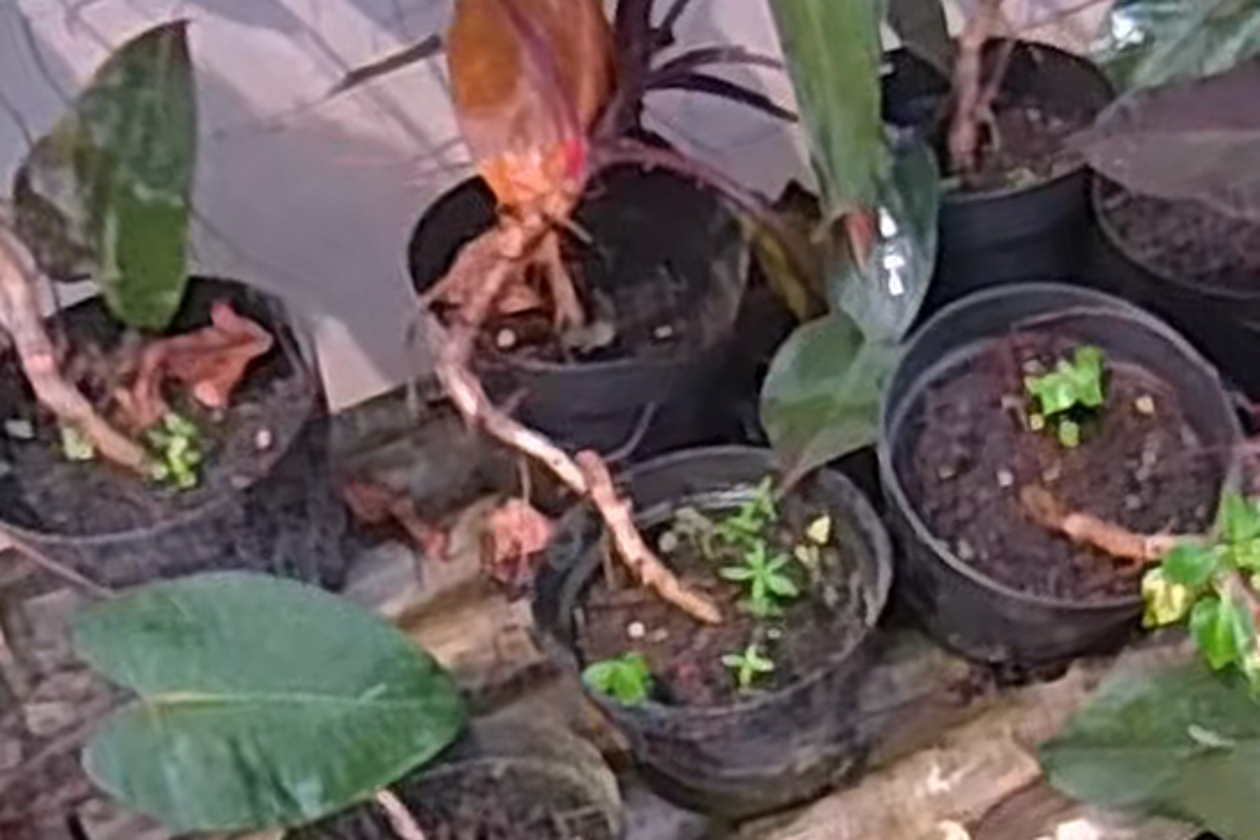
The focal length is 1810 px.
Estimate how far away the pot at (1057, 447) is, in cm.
98.3
